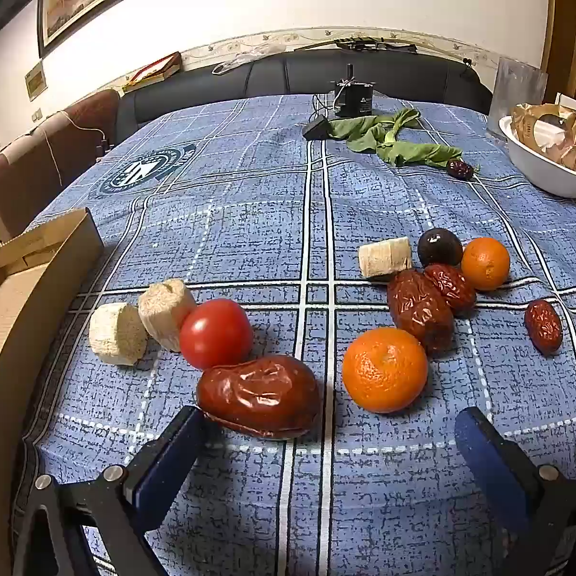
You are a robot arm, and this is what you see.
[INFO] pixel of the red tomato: (x=216, y=332)
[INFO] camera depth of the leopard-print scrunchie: Leopard-print scrunchie not visible
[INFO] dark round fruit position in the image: (x=440, y=246)
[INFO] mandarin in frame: Yes
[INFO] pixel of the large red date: (x=260, y=397)
